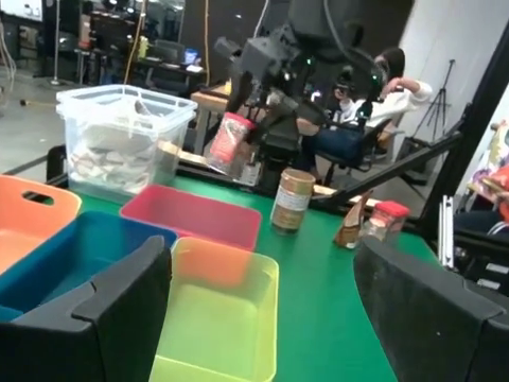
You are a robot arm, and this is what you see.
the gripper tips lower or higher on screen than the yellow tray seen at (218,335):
higher
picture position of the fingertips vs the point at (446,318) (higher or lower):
higher
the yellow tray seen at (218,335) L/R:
left
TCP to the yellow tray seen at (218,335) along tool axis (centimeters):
23
